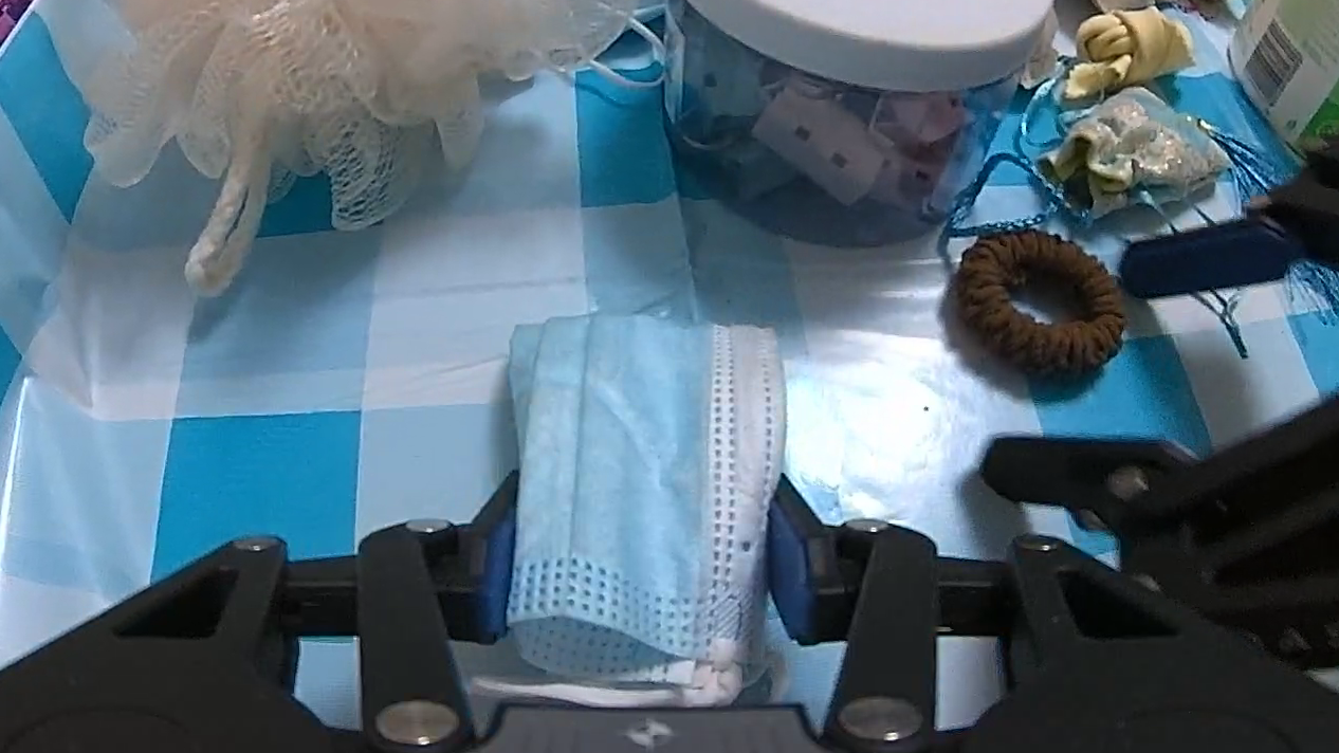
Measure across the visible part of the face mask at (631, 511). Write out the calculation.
True size ~ 3.9 cm
Opposite edges: (519, 500), (764, 525)
Size in the image = sqrt((764 - 519)**2 + (525 - 500)**2) = 246 px
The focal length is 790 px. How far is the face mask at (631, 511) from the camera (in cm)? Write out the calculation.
Distance = focal length * true size / size in the image = 790 * 3.9 / 246 = 12.5 cm
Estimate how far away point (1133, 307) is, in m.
0.191
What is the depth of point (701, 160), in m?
0.203
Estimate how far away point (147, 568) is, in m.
0.149
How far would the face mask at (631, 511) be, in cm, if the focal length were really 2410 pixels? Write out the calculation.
Distance = focal length * true size / size in the image = 2410 * 3.9 / 246 = 38.2 cm
